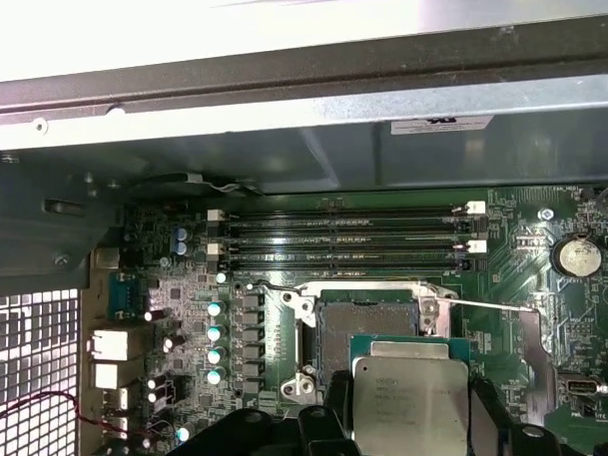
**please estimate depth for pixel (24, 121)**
The camera is separated from pixel (24, 121) by 10.5cm.

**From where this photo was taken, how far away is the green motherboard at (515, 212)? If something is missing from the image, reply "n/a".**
From where the picture was taken, the green motherboard at (515, 212) is about 21.7cm away.

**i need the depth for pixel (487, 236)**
From where the picture was taken, pixel (487, 236) is about 21.8cm away.

